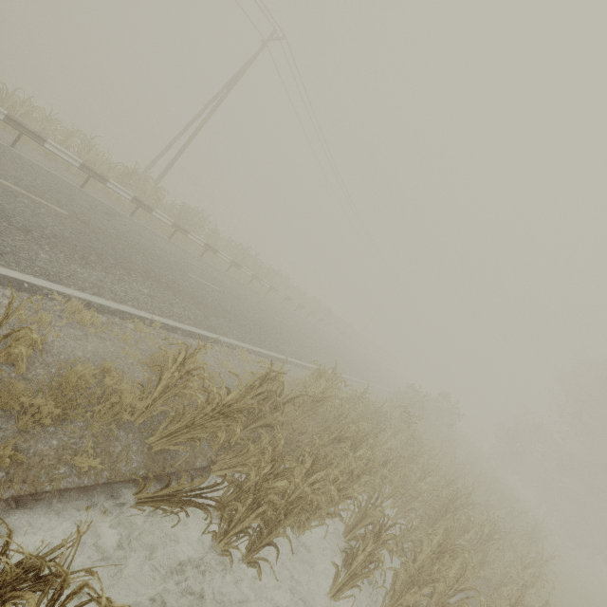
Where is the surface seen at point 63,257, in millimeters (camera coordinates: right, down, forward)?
(-5019, -960, 6336)

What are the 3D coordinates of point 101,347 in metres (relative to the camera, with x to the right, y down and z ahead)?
(-3.56, 0.78, 5.37)

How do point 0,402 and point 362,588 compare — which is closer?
point 0,402

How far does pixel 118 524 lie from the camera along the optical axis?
378 centimetres

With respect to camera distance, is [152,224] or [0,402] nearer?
[0,402]

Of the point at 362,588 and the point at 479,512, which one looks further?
the point at 479,512

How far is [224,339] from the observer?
926cm

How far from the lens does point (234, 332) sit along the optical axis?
1027 centimetres

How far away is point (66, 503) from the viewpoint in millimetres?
3408

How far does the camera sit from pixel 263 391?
509 cm

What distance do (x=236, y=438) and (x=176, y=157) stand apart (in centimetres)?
1901

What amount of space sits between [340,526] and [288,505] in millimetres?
3692

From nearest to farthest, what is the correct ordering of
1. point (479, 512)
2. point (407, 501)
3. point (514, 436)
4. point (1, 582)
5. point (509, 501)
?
point (1, 582), point (407, 501), point (479, 512), point (509, 501), point (514, 436)

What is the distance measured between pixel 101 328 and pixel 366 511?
6445 mm

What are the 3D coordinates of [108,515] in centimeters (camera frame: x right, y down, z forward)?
(-239, 260, 372)

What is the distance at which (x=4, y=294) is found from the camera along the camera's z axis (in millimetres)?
4723

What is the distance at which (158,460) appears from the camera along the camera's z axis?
452 centimetres

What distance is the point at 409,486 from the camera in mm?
9047

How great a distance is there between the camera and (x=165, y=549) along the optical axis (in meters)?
4.03

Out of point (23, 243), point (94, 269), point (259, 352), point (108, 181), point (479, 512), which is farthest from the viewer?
point (479, 512)

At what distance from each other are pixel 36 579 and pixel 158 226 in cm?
1545
